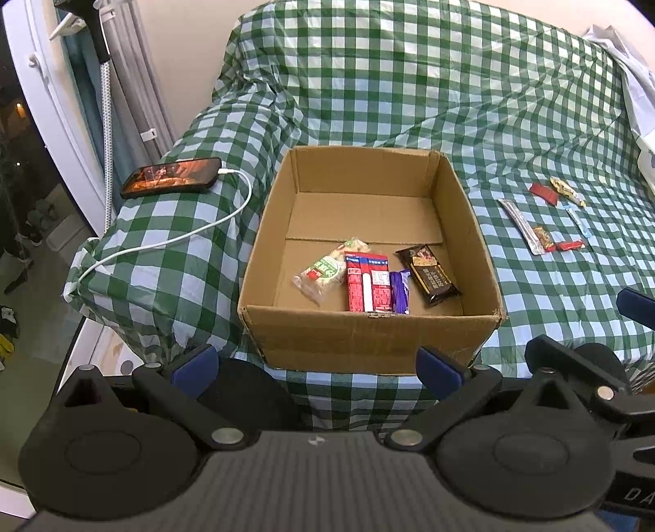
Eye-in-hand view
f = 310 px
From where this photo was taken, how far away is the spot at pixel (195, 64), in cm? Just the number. 77.5
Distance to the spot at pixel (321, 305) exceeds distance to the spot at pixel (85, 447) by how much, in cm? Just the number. 36.3
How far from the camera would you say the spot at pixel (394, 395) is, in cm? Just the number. 37.0
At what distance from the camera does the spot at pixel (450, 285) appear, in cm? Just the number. 38.9
